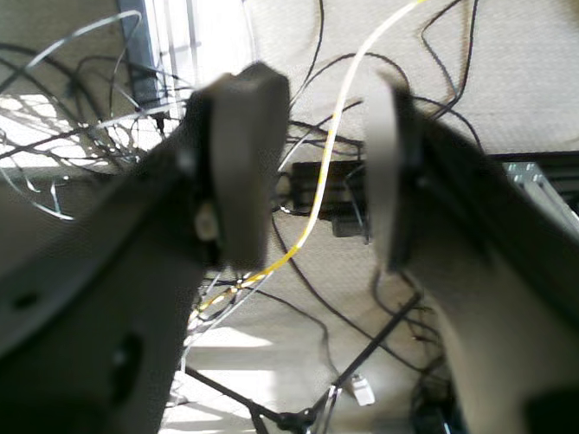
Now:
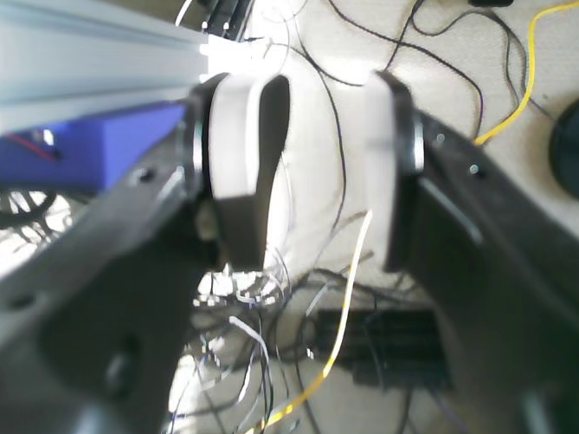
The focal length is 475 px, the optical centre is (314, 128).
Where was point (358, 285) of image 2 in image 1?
[340, 138]
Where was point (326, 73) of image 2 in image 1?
out of view
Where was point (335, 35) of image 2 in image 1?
out of view
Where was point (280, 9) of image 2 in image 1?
out of view
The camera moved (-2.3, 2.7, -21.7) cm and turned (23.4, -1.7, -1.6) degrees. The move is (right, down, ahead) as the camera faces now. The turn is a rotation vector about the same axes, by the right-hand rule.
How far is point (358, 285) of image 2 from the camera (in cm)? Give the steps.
Same point in image 1: (340, 138)
Lens distortion: small
With the camera's turn undone = (340, 138) rotated by (-23.4, 1.7, 1.6) degrees = (354, 347)
Disparity in y = 347 − 285 = 62 px
Pixels from centre = 347 − 128 = 219 px
Depth = (focal length × move down − pixels from centre × move ahead) ÷ disparity = (475 × 2.7 − 219 × (-21.7)) ÷ 62 = (1282.5 − (-4752.3)) ÷ 62 = 6034.8 ÷ 62 = 97.3 cm
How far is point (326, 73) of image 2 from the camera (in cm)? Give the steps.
Same point in image 1: out of view, so can't triangulate
Depth ≈ 92.3 cm
